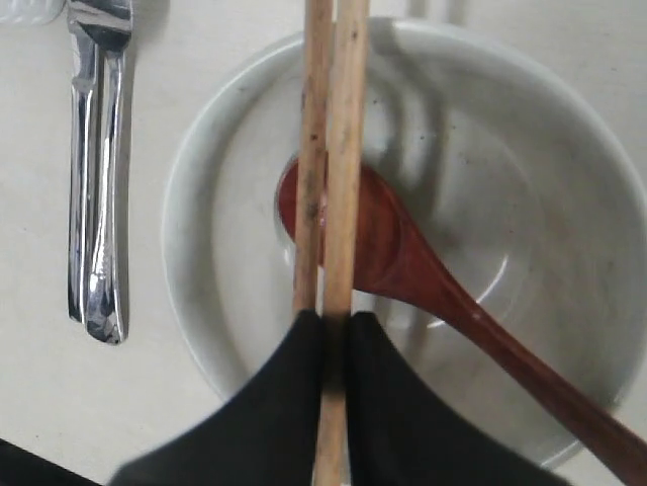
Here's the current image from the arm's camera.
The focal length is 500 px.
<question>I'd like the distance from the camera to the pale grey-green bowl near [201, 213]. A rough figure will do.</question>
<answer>15 cm.</answer>
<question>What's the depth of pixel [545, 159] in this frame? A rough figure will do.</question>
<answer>13 cm.</answer>
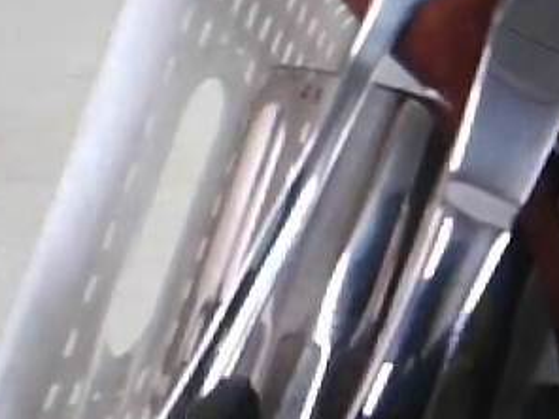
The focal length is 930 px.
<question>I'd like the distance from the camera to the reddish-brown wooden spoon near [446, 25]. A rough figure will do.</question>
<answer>13 cm.</answer>
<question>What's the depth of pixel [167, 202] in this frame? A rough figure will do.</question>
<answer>24 cm.</answer>
